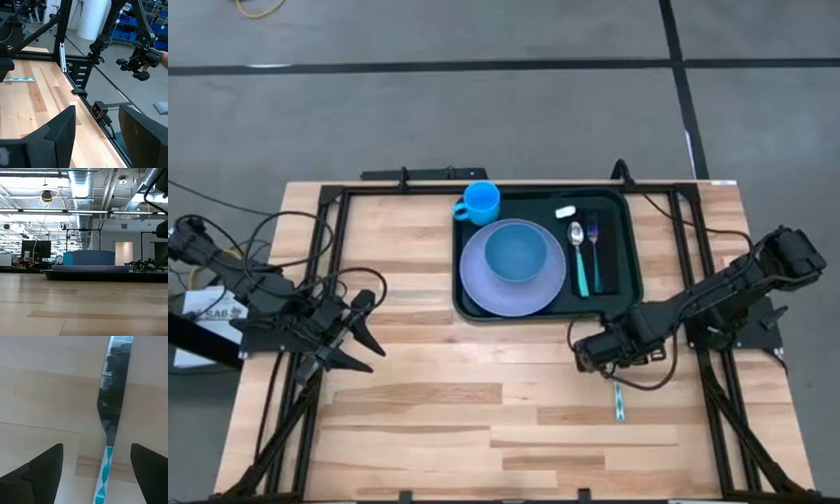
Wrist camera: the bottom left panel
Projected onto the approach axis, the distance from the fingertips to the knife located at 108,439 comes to 1.8 cm.
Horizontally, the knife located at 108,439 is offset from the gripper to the right.
